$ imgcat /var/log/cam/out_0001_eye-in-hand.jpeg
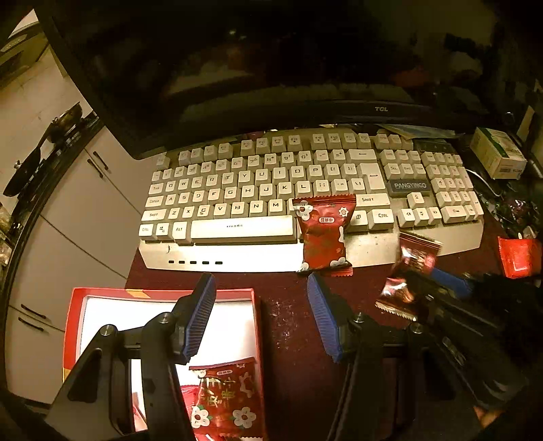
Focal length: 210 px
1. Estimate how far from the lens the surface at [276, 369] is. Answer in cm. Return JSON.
{"estimate_cm": 14.1}
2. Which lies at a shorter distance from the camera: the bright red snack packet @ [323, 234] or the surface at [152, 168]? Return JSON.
{"estimate": "bright red snack packet @ [323, 234]"}
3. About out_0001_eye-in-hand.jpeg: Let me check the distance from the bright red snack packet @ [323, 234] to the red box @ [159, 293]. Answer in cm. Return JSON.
{"estimate_cm": 15.6}
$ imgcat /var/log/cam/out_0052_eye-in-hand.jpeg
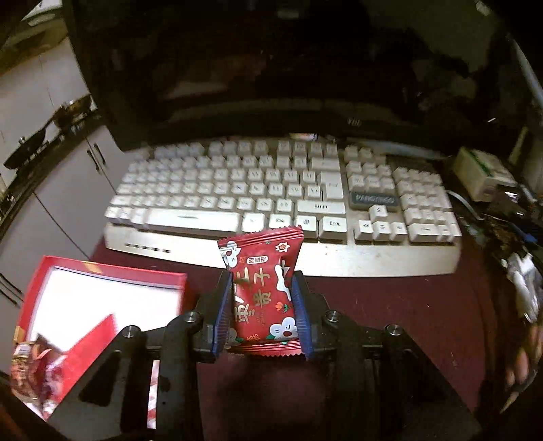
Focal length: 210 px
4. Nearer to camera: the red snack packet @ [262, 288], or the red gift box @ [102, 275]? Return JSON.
{"estimate": "red snack packet"}
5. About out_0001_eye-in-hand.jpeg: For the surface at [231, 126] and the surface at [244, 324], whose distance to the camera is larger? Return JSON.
{"estimate": "surface at [231, 126]"}
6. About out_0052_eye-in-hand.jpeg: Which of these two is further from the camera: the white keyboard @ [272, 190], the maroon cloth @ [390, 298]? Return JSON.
{"estimate": "white keyboard"}
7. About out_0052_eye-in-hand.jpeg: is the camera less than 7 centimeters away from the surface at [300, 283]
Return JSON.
{"estimate": false}
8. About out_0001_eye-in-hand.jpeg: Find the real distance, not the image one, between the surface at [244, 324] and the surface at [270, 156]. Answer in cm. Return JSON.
{"estimate_cm": 17.1}
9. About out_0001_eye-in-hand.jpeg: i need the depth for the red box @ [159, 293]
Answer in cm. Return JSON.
{"estimate_cm": 17.2}
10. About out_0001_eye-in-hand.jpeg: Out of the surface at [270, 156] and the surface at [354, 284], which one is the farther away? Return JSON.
{"estimate": "surface at [270, 156]"}
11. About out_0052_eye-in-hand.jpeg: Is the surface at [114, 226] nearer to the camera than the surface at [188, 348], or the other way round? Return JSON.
{"estimate": "surface at [188, 348]"}
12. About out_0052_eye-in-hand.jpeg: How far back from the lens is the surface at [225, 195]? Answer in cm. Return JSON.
{"estimate_cm": 21.0}
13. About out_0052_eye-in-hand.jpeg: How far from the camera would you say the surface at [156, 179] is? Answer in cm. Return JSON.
{"estimate_cm": 23.3}
